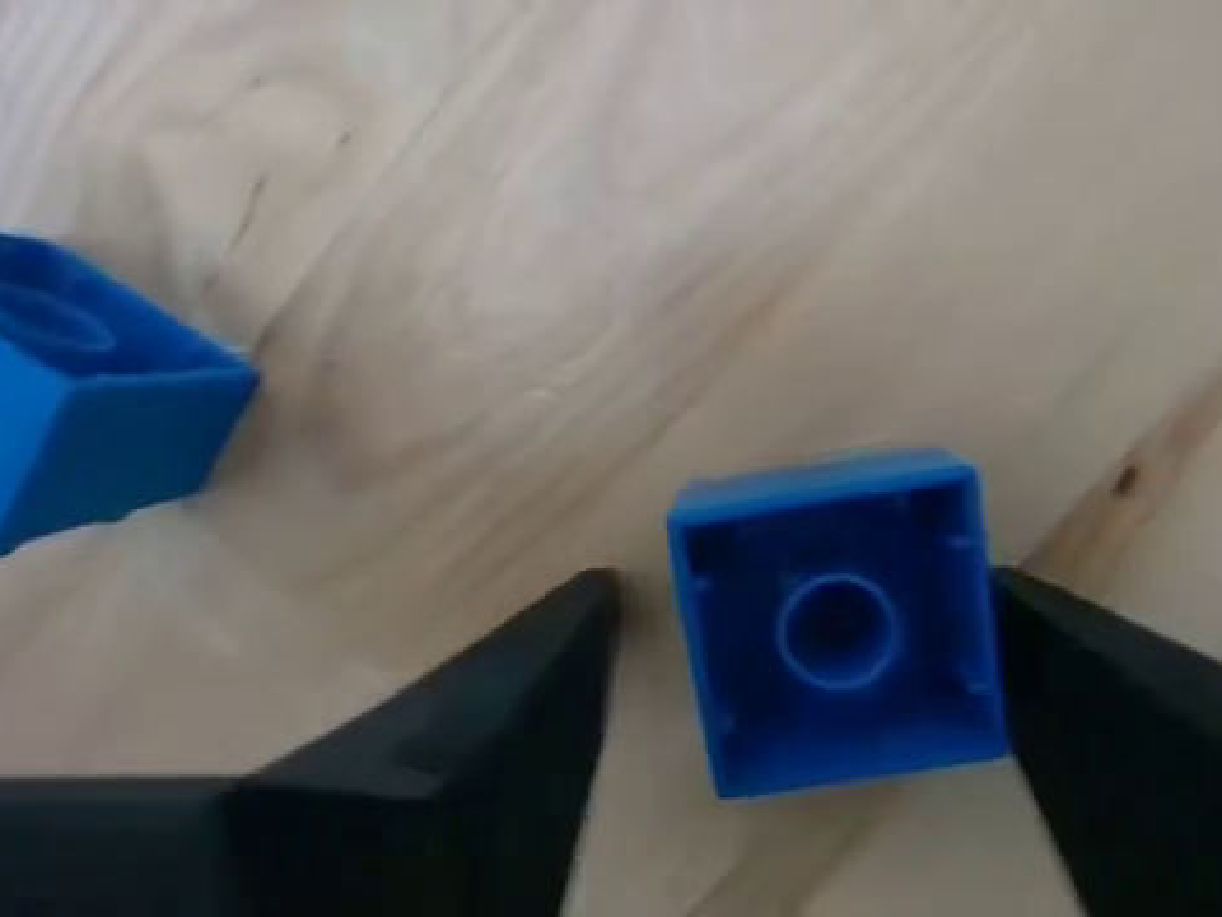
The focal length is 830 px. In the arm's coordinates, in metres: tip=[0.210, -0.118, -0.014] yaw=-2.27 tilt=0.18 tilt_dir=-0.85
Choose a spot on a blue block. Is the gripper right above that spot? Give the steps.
Blue block: at (72, 403)
Spot straight below the gripper: (790, 611)
Error right in the image: about -0.070 m
Error up in the image: about 0.031 m
Image right, in the arm's axes = (cos(yaw), sin(yaw)) = (cos(-2.27), sin(-2.27)) = (-0.644, -0.765)
Image up, in the arm's axes = (-sin(yaw), cos(yaw)) = (0.765, -0.644)
Move = error right * image right + error up * image up = -0.070 * (-0.644, -0.765) + 0.031 * (0.765, -0.644) = (0.069, 0.034) m
New position = tip + move = (0.210, -0.118) + (0.069, 0.034) = (0.279, -0.084) m
Distance to move = sqrt(0.069^2 + 0.034^2) = 0.077 m
Lined up (within 0.02 m)? 0.077 >= 0.02, so no
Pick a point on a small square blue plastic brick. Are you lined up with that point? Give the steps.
Small square blue plastic brick: at (828, 551)
Spot straight below the gripper: (790, 611)
Error right in the image: about 0.004 m
Error up in the image: about 0.011 m
Image right, in the arm's axes = (cos(yaw), sin(yaw)) = (cos(-2.27), sin(-2.27)) = (-0.644, -0.765)
Image up, in the arm's axes = (-sin(yaw), cos(yaw)) = (0.765, -0.644)
Move = error right * image right + error up * image up = 0.004 * (-0.644, -0.765) + 0.011 * (0.765, -0.644) = (0.006, -0.010) m
New position = tip + move = (0.210, -0.118) + (0.006, -0.010) = (0.216, -0.128) m
Distance to move = sqrt(0.006^2 + (-0.010)^2) = 0.012 m
Lined up (within 0.02 m)? 0.012 < 0.02, so yes
